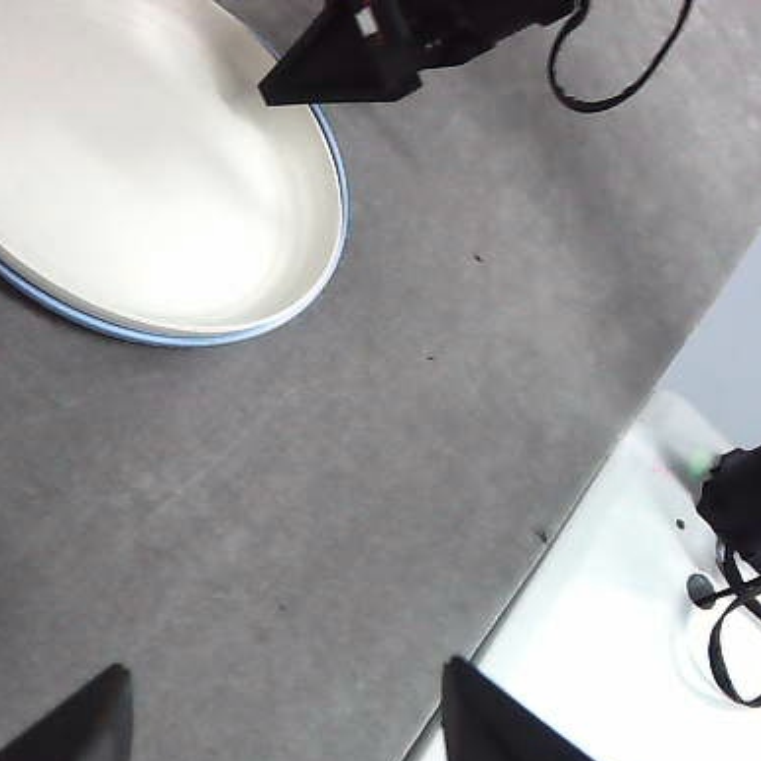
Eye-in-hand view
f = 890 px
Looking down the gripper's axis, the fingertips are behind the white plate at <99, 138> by 13 inches.
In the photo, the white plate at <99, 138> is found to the left of the gripper.
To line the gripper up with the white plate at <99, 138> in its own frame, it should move 3 inches to the left and 3 inches up.
